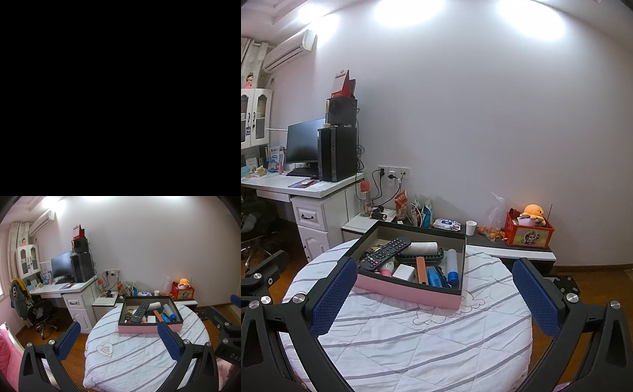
Has the point at (129, 232) got more than 70 centimeters of space between it and the camera? Answer yes or no.
=> yes
How far into the scene is the white desk located at (63, 291), counting from the camera? Round it.
=> around 96 centimeters
I need to know if the black computer tower located at (82, 267) is closer than 190 centimeters to the camera. Answer yes or no.
=> yes
Tell me how far into the scene the dark monitor located at (61, 265) sits, measured from the camera. Round it.
=> around 124 centimeters
distance camera the point at (185, 300)
Round it.
=> around 104 centimeters
